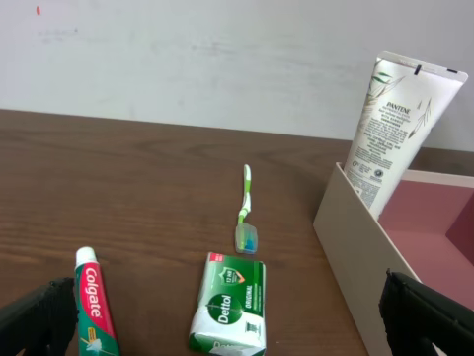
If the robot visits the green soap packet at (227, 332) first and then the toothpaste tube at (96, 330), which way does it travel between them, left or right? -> left
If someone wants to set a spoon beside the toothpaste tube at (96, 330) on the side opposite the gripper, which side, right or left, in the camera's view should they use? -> left
